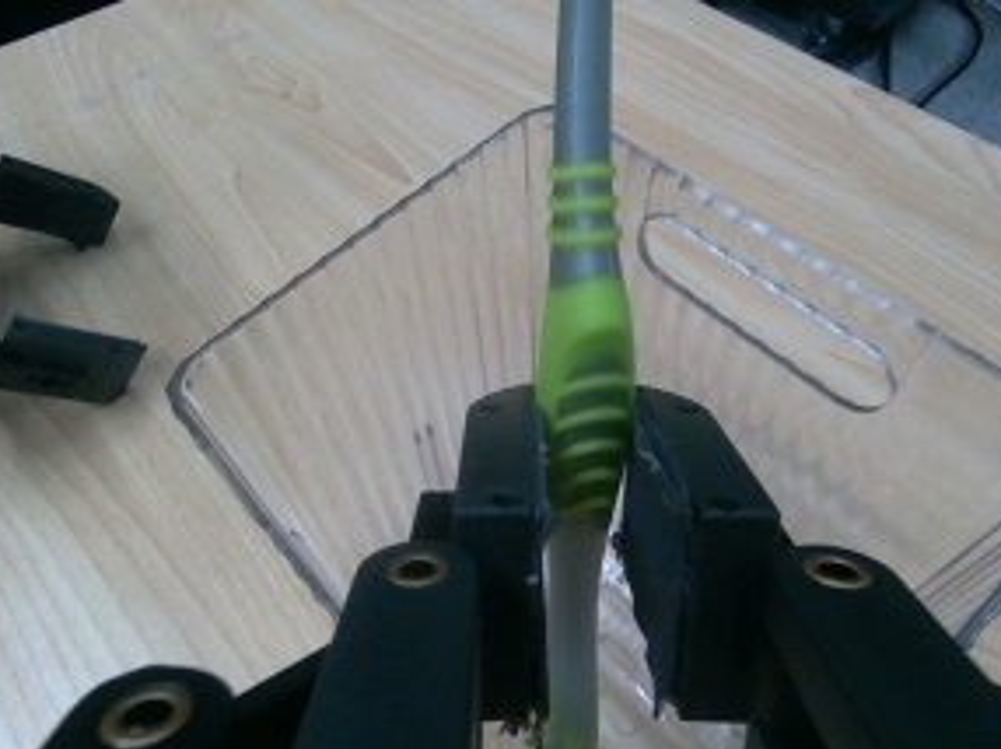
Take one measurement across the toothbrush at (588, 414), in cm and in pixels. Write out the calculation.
True span ≈ 1.1 cm
Edge pixels: (543, 413), (627, 416)
Span in pixels = sqrt((627 - 543)^2 + (416 - 413)^2) = 84 px
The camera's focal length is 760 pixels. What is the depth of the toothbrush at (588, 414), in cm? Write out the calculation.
Depth = focal length * true span / span in pixels = 760 * 1.1 / 84 = 10.0 cm
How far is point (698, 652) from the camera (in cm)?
7.8
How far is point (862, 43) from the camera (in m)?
1.388
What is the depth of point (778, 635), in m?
0.070
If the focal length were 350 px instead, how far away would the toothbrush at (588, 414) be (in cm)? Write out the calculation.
Depth = focal length * true span / span in pixels = 350 * 1.1 / 84 = 4.6 cm
